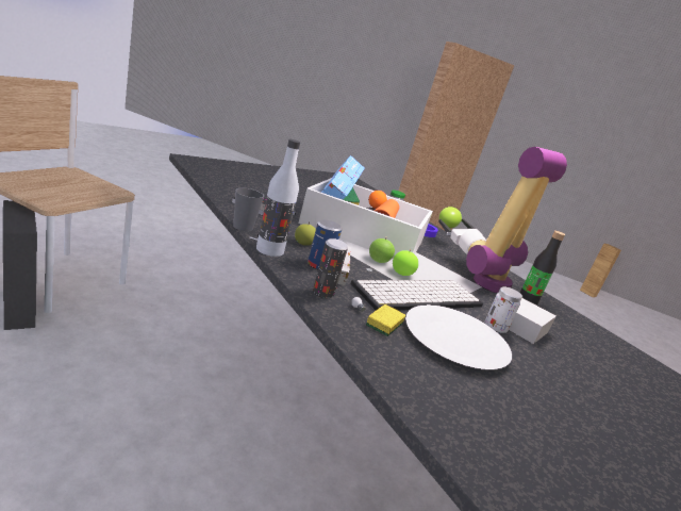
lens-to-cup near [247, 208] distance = 130cm
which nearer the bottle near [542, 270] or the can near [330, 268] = The can
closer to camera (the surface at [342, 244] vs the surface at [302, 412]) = The surface at [342, 244]
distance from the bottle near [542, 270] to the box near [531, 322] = 24cm
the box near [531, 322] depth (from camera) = 116cm
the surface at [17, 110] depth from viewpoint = 189cm
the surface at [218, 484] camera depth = 141cm
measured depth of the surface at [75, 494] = 127cm
